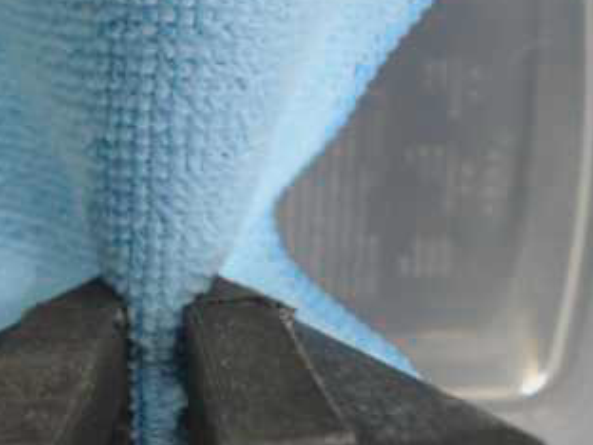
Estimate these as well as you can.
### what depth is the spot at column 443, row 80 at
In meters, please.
The camera is 0.291 meters from the spot at column 443, row 80.

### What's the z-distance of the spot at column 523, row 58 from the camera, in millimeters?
Estimated at 291 millimeters.

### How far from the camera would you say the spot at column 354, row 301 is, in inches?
Estimated at 11.8 inches.

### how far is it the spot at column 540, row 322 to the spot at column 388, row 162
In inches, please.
About 2.2 inches, straight-line.

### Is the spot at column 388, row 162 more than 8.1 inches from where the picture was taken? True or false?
True.

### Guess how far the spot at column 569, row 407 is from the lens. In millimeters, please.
Its depth is about 305 millimeters.

